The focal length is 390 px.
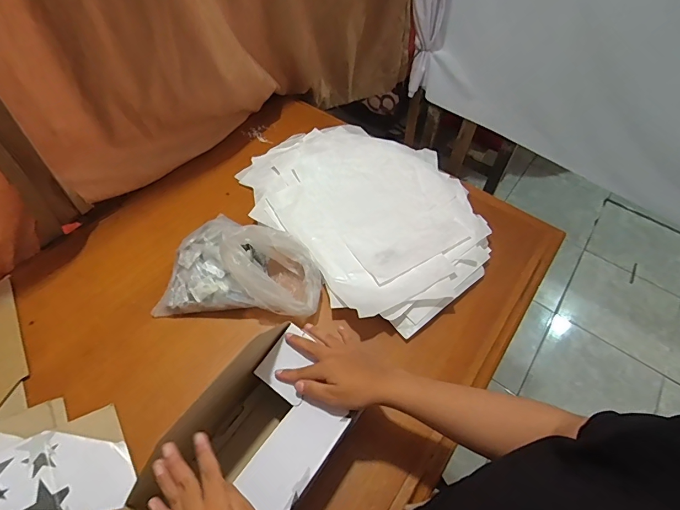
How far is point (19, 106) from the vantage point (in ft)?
1.900

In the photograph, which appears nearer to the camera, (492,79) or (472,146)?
(492,79)

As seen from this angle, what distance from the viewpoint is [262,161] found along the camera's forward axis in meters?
0.882

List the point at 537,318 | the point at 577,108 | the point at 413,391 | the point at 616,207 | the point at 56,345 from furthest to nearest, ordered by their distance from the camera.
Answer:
1. the point at 616,207
2. the point at 537,318
3. the point at 577,108
4. the point at 56,345
5. the point at 413,391

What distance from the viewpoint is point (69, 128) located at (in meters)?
0.671

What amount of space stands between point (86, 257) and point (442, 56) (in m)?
0.985

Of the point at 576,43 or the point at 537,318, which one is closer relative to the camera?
the point at 576,43

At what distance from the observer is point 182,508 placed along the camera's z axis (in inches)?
15.45

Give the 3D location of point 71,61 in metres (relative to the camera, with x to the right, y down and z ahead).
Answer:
(-0.424, -0.306, 0.611)

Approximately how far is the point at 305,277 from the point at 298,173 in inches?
10.44

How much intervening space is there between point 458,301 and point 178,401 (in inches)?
19.42

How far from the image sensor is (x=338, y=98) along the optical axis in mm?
1200

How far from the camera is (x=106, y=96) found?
0.678 meters

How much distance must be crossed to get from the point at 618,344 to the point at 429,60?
1.319 m

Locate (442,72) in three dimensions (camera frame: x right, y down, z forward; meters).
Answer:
(0.284, -0.509, 1.083)

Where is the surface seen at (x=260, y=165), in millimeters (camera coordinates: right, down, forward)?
(-176, -199, 871)

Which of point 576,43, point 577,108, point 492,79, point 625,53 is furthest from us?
point 492,79

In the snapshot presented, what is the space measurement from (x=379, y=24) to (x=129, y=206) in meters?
0.819

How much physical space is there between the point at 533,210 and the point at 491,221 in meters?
1.233

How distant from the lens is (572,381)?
1.456m

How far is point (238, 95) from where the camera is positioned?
2.787 ft

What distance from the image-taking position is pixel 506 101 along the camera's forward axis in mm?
1327

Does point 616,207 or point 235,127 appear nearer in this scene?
point 235,127
